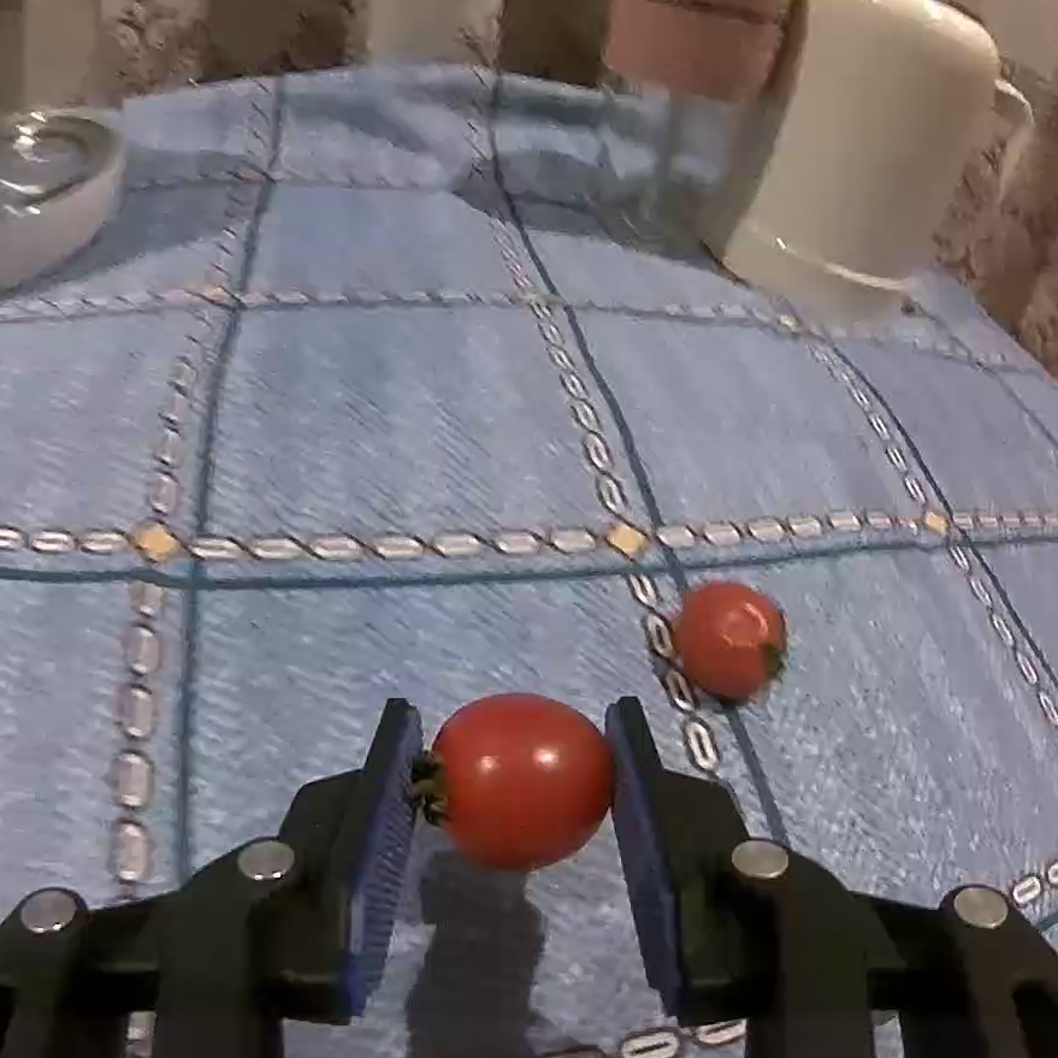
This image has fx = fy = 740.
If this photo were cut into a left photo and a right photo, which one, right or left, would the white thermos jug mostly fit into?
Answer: right
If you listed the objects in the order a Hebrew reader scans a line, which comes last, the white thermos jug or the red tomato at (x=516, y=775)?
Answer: the red tomato
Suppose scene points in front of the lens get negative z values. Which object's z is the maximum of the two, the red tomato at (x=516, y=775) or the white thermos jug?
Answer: the red tomato
